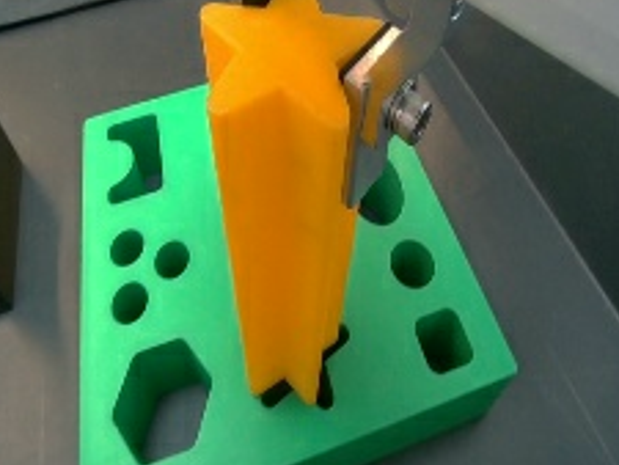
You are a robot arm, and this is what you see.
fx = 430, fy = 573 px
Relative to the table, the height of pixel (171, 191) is 2 inches.
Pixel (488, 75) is 1 inch above the table.
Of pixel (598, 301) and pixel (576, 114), pixel (576, 114) is higher.
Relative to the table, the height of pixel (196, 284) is 2 inches.
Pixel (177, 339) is 2 inches above the table.
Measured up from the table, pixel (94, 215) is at 2 inches.
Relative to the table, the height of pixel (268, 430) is 2 inches.
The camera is 11 inches above the table.
